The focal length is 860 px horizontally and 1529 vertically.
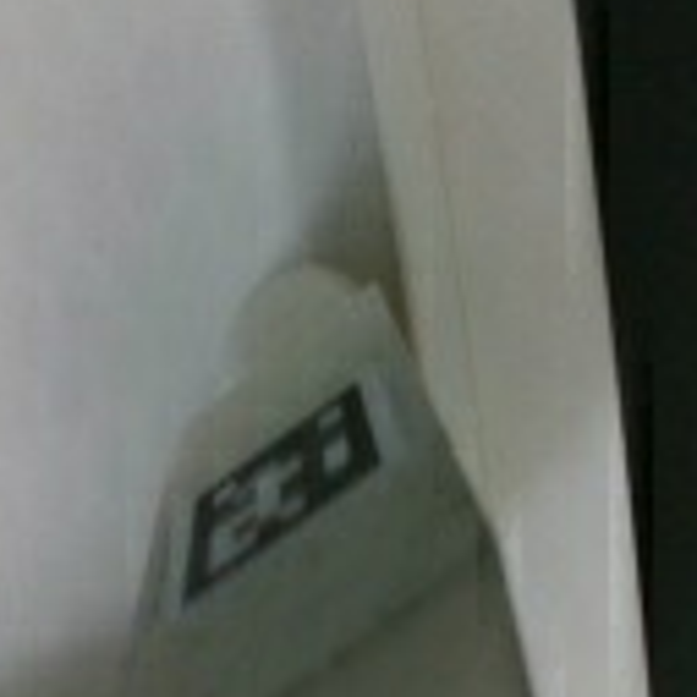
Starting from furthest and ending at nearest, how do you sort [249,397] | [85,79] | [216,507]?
[85,79], [249,397], [216,507]

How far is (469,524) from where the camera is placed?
64mm

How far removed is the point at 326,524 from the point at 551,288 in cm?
6.4

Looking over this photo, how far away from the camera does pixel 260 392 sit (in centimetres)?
11.8

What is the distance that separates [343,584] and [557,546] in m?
0.08

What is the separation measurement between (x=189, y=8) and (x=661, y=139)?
8.3 centimetres

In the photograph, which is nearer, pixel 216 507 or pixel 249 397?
pixel 216 507

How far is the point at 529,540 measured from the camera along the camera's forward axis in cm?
13.5

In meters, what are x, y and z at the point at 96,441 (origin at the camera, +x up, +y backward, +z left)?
(-0.009, -0.154, 0.046)

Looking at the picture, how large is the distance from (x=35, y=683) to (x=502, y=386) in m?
0.09

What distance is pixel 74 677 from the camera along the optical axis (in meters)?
0.16

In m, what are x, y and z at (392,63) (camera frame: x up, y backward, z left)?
(0.023, -0.125, -0.006)

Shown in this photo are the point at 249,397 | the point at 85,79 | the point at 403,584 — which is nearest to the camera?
the point at 403,584

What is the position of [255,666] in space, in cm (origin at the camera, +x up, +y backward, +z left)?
(-1.4, -6.5, 0.7)

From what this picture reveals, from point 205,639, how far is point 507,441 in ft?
0.23

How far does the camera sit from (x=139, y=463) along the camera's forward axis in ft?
0.51

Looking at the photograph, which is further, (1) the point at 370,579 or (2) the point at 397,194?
(2) the point at 397,194

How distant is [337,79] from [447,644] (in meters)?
0.10

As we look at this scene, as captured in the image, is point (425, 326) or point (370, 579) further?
point (425, 326)

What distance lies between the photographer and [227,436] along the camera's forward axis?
0.11 metres

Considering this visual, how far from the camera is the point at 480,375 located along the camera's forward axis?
131 millimetres

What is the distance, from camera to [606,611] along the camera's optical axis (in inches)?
5.40

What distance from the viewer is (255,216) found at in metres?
0.15
